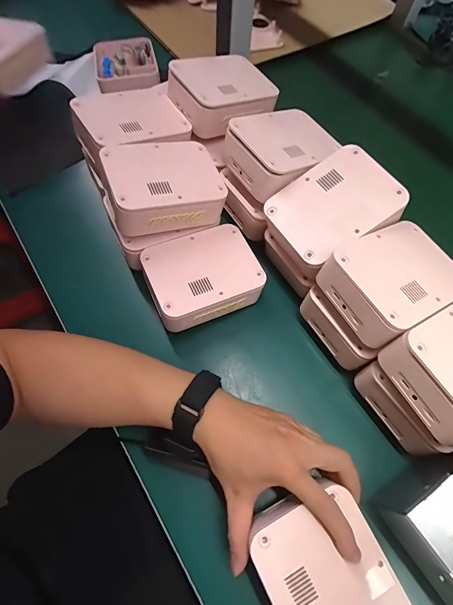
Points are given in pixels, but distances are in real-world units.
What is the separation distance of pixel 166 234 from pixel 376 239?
23.0 centimetres

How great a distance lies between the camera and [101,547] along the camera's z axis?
400 mm

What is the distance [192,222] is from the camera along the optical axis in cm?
39.8

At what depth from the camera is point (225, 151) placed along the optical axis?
1.361 feet

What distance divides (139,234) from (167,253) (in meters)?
0.040

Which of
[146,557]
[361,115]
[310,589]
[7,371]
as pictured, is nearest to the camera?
[310,589]

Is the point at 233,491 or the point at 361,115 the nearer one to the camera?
the point at 233,491

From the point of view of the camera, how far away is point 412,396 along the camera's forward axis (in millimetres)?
298

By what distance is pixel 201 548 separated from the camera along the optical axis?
340 millimetres

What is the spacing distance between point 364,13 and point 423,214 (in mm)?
509

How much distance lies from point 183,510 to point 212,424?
114 mm

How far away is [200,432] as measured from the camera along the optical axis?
12.01 inches

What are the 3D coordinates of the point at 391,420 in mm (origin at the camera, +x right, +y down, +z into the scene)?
(166, 118, 344)

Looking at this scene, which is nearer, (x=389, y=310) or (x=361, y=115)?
(x=389, y=310)

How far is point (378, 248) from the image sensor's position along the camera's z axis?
34.3 centimetres

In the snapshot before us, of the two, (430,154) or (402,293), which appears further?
(430,154)

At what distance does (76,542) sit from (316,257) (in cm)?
42.0

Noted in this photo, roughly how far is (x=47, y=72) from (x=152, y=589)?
763 mm

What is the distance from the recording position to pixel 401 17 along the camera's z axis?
2.289 ft

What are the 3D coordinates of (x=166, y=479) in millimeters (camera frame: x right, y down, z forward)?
(-61, 181, 350)

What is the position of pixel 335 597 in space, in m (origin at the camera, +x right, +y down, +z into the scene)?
(0.086, 0.231, 0.268)

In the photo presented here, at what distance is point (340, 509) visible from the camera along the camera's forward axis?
28.1 centimetres

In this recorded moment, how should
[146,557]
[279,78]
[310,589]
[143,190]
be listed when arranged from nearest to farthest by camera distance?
[310,589] < [143,190] < [146,557] < [279,78]
